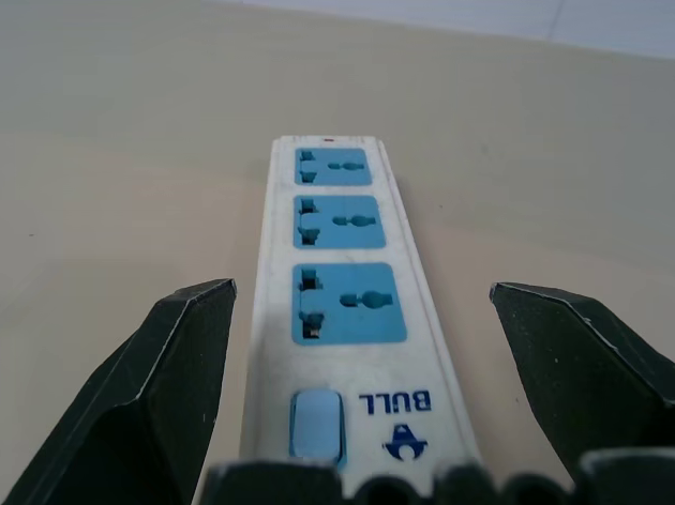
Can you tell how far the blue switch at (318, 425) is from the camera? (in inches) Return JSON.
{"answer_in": 4}
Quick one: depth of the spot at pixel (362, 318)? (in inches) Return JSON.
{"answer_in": 5}
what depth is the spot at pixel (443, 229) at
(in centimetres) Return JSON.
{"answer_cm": 20}
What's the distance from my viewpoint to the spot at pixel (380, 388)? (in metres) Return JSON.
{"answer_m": 0.11}
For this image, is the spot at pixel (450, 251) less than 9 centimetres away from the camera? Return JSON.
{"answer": false}
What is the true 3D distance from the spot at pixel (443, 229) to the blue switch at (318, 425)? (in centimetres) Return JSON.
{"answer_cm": 13}
